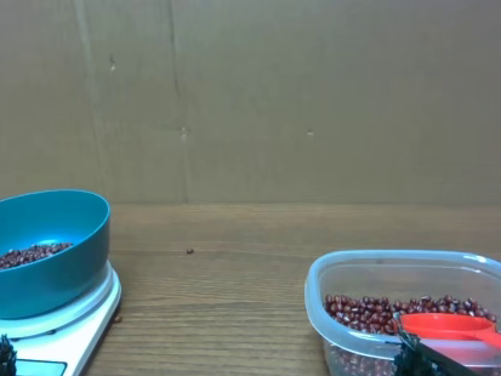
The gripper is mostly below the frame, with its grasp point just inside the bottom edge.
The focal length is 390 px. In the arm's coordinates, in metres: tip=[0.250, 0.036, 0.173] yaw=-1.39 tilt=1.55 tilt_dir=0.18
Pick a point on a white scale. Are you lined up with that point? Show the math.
White scale: pixel (58, 340)
Spot straight below the gripper: below the picture
Offset right in the picture ≈ -0.141 m
Offset up in the picture ≈ 0.188 m
Picture right, in the arm's axes = (cos(yaw), sin(yaw)) = (cos(-1.39), sin(-1.39)) = (0.180, -0.984)
Picture up, in the arm's axes = (-sin(yaw), cos(yaw)) = (0.984, 0.180)
Move = offset right × picture right + offset up × picture up = -0.141 × (0.180, -0.984) + 0.188 × (0.984, 0.180) = (0.160, 0.173) m
New position = tip + move = (0.250, 0.036) + (0.160, 0.173) = (0.410, 0.209) m
Length of the move = √(0.160² + 0.173²) = 0.236 m
Lined up (within 0.02 m)? 0.236 ≥ 0.02, so no
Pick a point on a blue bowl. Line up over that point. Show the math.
Blue bowl: pixel (22, 250)
Spot straight below the gripper: below the picture
Offset right in the picture ≈ -0.217 m
Offset up in the picture ≈ 0.303 m
Picture right, in the arm's axes = (cos(yaw), sin(yaw)) = (cos(-1.39), sin(-1.39)) = (0.180, -0.984)
Picture up, in the arm's axes = (-sin(yaw), cos(yaw)) = (0.984, 0.180)
Move = offset right × picture right + offset up × picture up = -0.217 × (0.180, -0.984) + 0.303 × (0.984, 0.180) = (0.259, 0.268) m
New position = tip + move = (0.250, 0.036) + (0.259, 0.268) = (0.509, 0.304) m
Length of the move = √(0.259² + 0.268²) = 0.373 m
Lined up before the move (within 0.02 m)? 0.373 ≥ 0.02, so no
